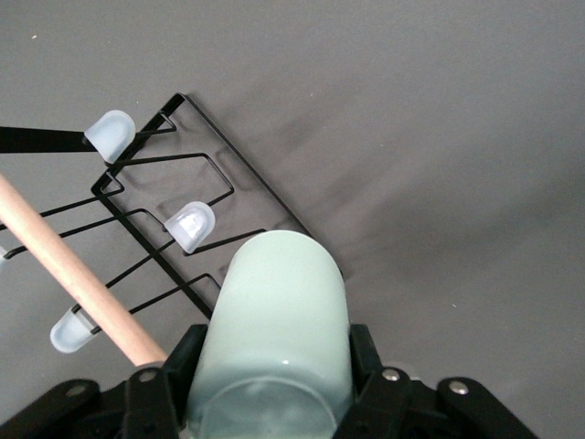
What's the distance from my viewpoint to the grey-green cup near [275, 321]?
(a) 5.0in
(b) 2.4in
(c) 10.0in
(a)
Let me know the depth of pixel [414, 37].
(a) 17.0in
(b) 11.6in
(b)
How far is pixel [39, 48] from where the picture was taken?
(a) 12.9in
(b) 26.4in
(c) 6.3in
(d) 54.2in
(a)
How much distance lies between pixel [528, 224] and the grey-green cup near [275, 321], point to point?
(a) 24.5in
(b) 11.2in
(b)
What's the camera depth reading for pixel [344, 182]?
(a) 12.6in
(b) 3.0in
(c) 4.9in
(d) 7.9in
(a)
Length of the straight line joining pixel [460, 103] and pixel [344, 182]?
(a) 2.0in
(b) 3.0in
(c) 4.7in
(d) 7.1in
(c)
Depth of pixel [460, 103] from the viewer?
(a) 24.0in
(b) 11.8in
(b)
